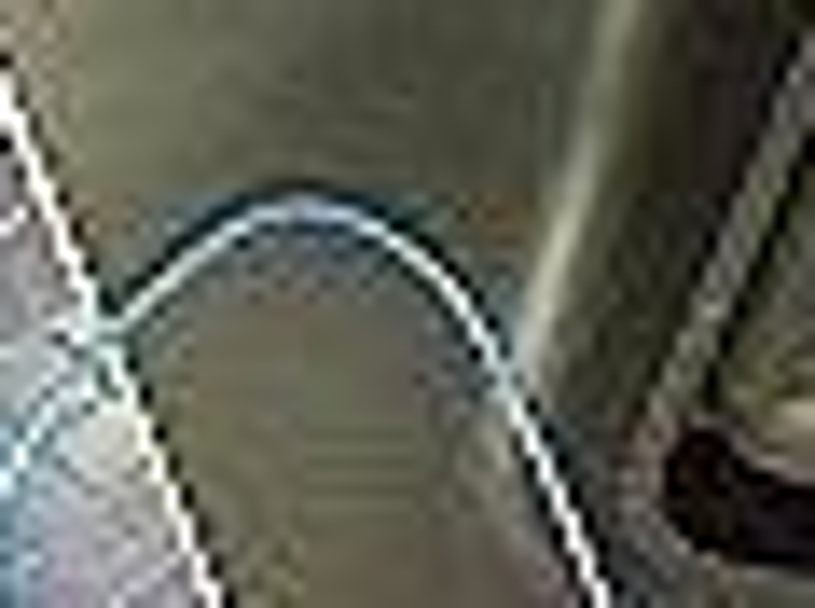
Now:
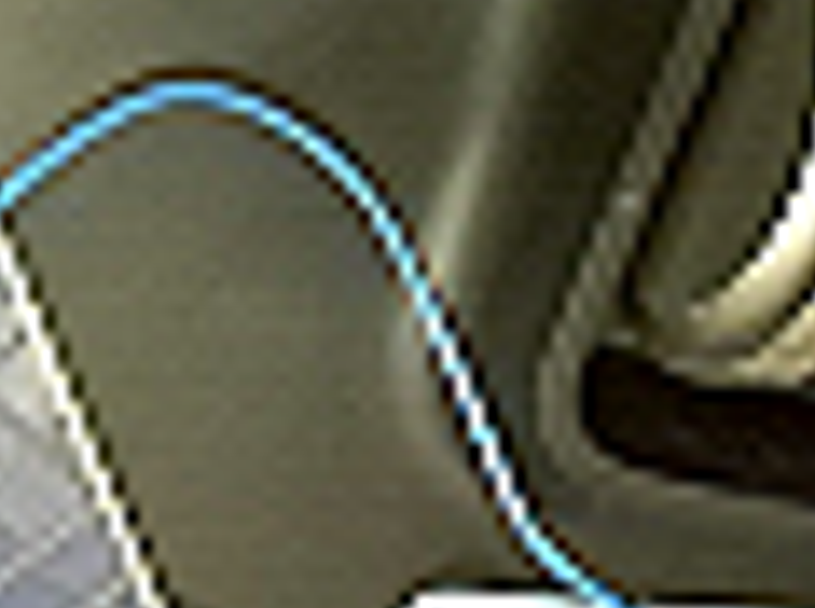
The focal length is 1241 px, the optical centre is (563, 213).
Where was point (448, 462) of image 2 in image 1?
[533, 545]
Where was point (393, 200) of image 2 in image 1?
[488, 306]
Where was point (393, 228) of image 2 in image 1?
[484, 329]
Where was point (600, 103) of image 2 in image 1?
[684, 208]
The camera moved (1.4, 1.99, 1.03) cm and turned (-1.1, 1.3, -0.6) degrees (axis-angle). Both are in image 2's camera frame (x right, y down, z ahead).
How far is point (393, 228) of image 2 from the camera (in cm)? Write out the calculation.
In image 1: (484, 329)
Lens distortion: small
With the camera's turn undone = (484, 329) rotated by (1.1, -1.3, 0.6) degrees = (455, 304)
Parallax in y = 304 - 228 = 76 px
Pixels from centre = 304 - 213 = 91 px
Depth = (focal length × move down - pixels from centre × move ahead) / parallax = (1241 × 1.99 - 91 × 1.03) / 76 = (2469.59 - 93.73) / 76 = 2375.86 / 76 = 31.3 cm
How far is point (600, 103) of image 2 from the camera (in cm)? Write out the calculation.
In image 1: (684, 208)
Lens distortion: small
With the camera's turn undone = (684, 208) rotated by (1.1, -1.3, 0.6) degrees = (656, 185)
Parallax in y = 185 - 103 = 82 px
Pixels from centre = 185 - 213 = -28 px
Depth = (focal length × move down - pixels from centre × move ahead) / parallax = (1241 × 1.99 - (-28) × 1.03) / 82 = (2469.59 - (-28.84)) / 82 = 2498.43 / 82 = 30.5 cm
